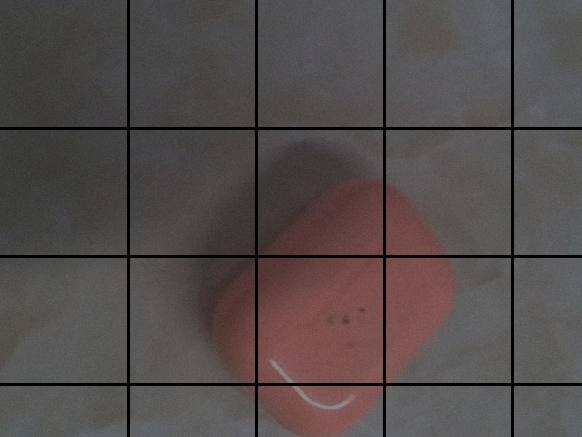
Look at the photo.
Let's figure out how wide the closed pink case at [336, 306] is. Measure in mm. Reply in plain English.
The breadth of the closed pink case at [336, 306] is about 58 millimetres.
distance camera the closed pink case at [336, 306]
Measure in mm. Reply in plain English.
Measured from the camera, the closed pink case at [336, 306] is 145 millimetres away.
